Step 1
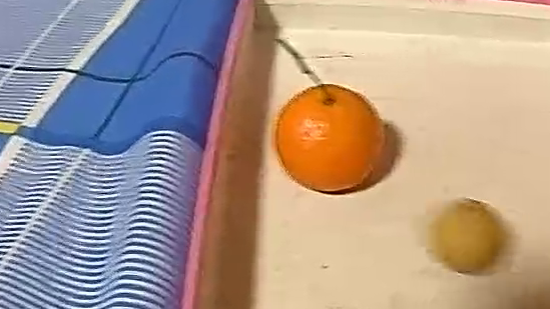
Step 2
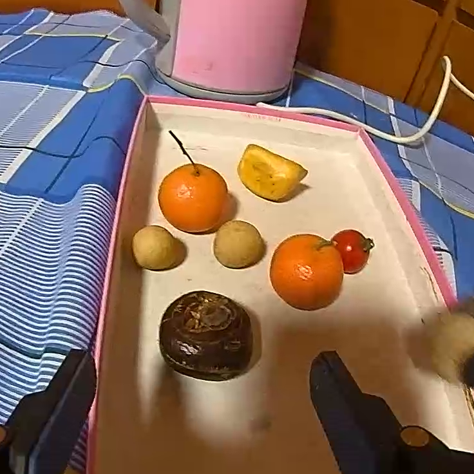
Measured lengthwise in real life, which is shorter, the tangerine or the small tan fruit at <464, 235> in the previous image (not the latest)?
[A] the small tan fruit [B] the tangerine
[A]
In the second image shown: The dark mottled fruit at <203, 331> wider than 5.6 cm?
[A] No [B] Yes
[A]
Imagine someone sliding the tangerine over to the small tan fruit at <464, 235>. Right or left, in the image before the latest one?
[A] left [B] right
[B]
